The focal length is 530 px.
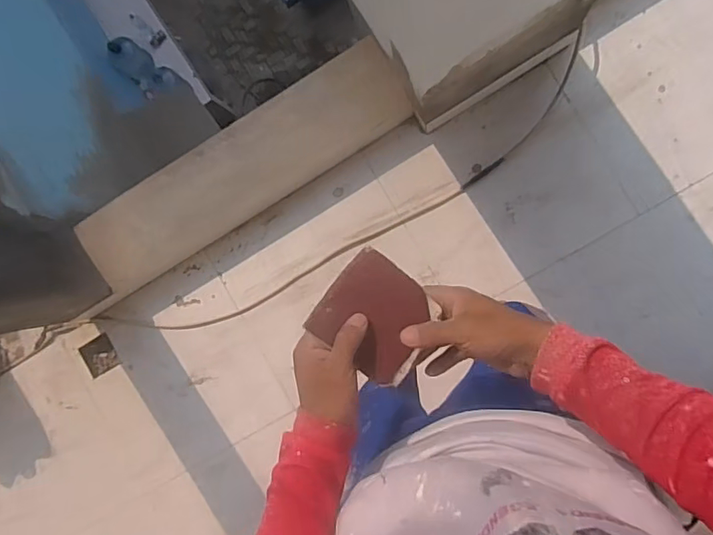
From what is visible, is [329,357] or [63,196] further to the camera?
[63,196]

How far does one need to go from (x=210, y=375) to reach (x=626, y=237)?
3.675 feet

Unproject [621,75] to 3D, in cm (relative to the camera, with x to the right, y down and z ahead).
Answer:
(63.8, -46.1, 126.7)

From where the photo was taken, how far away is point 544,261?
4.290 feet

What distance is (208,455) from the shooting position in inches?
57.84

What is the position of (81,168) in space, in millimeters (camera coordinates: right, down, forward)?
(-831, -300, 1621)

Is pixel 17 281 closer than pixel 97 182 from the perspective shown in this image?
Yes

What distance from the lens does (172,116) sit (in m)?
2.215

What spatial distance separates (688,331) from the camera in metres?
1.222

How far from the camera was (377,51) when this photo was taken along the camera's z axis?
122.8cm

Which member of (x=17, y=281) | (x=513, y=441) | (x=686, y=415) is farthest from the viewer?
(x=17, y=281)

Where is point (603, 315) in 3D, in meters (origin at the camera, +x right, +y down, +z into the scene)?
(0.597, 0.115, 1.274)

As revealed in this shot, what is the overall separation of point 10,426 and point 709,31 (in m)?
2.113

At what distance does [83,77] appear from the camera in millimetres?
2056

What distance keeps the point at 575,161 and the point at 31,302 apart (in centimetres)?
126.3

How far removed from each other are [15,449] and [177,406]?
520mm

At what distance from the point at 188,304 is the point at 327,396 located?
1067 millimetres

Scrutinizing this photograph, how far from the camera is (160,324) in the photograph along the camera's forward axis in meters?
1.458

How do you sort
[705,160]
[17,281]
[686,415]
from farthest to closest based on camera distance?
1. [705,160]
2. [17,281]
3. [686,415]

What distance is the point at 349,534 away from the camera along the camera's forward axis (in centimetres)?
43.7

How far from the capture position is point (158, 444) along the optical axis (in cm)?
148.6

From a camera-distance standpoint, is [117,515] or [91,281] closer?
[91,281]

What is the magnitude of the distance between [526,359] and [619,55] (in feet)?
3.622
